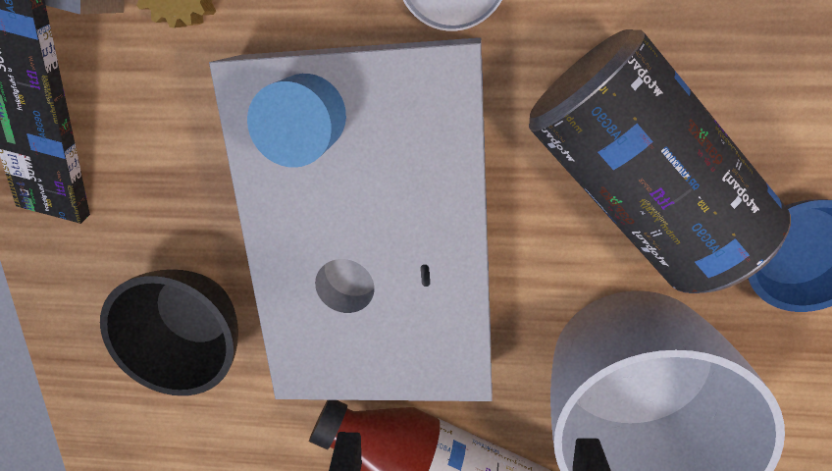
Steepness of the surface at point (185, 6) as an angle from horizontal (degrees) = 0
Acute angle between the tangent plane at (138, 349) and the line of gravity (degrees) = 18
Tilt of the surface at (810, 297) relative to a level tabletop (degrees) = 72
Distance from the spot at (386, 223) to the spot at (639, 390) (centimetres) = 19.8
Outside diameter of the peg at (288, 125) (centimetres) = 3.9
